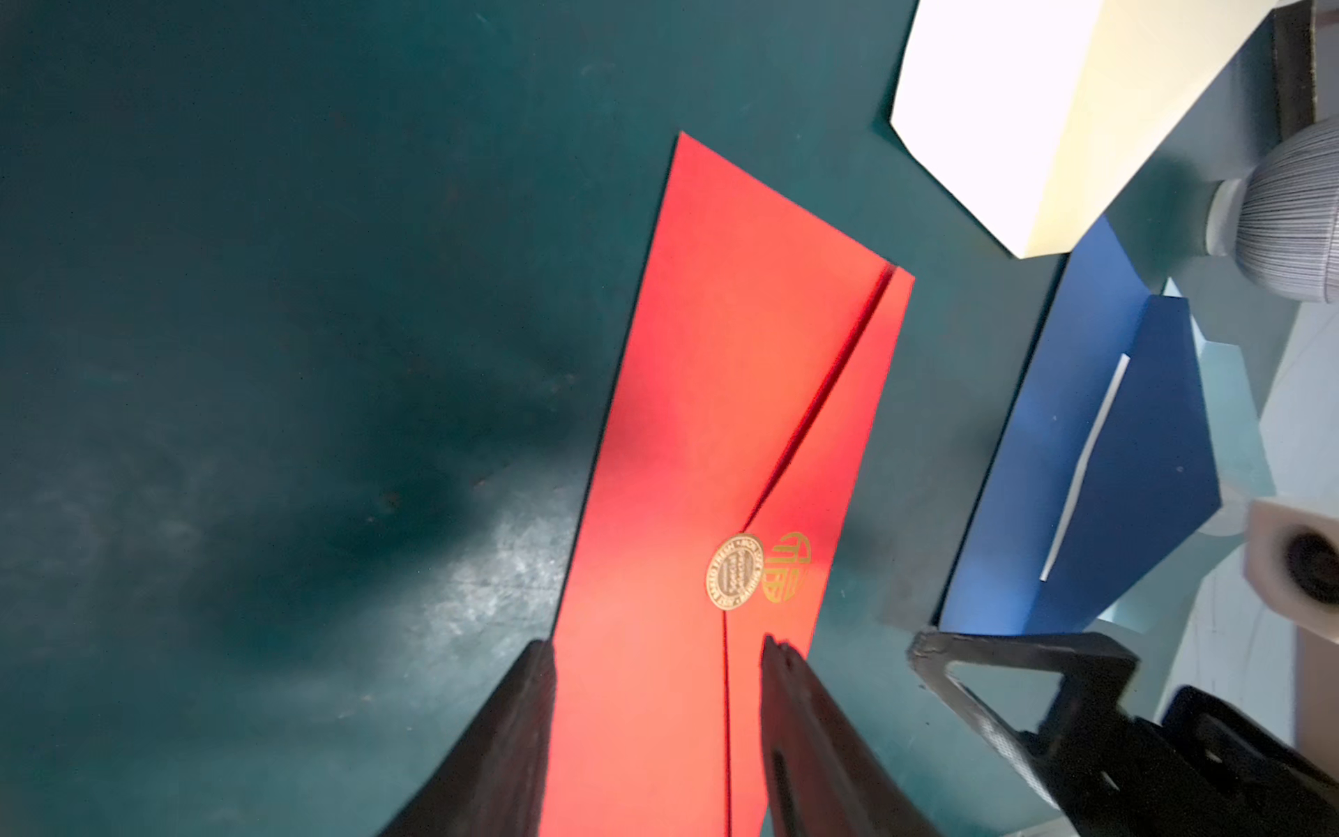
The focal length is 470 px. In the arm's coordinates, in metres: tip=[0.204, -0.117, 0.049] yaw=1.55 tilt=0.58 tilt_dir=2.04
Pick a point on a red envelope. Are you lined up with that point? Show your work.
Red envelope: pixel (769, 306)
Where the gripper would land: (585, 568)
Offset right in the image: about 0.064 m
Offset up in the image: about 0.066 m
Image right, in the arm's axes = (cos(yaw), sin(yaw)) = (cos(1.55), sin(1.55)) = (0.021, 1.000)
Image up, in the arm's axes = (-sin(yaw), cos(yaw)) = (-1.000, 0.021)
Move = offset right * image right + offset up * image up = 0.064 * (0.021, 1.000) + 0.066 * (-1.000, 0.021) = (-0.065, 0.065) m
New position = tip + move = (0.204, -0.117) + (-0.065, 0.065) = (0.139, -0.052) m
Distance to move = sqrt((-0.065)^2 + 0.065^2) = 0.092 m
Lined up (within 0.02 m)? 0.092 >= 0.02, so no
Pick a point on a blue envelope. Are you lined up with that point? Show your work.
Blue envelope: pixel (1099, 489)
Where the gripper would land: (585, 568)
Offset right in the image: about 0.319 m
Offset up in the image: about -0.037 m (measured parallel to the ground, though from here the point appears above the landing spot)
Image right, in the arm's axes = (cos(yaw), sin(yaw)) = (cos(1.55), sin(1.55)) = (0.021, 1.000)
Image up, in the arm's axes = (-sin(yaw), cos(yaw)) = (-1.000, 0.021)
Move = offset right * image right + offset up * image up = 0.319 * (0.021, 1.000) + (-0.037) * (-1.000, 0.021) = (0.044, 0.318) m
New position = tip + move = (0.204, -0.117) + (0.044, 0.318) = (0.248, 0.201) m
Distance to move = sqrt(0.044^2 + 0.318^2) = 0.321 m
Lined up (within 0.02 m)? 0.321 >= 0.02, so no
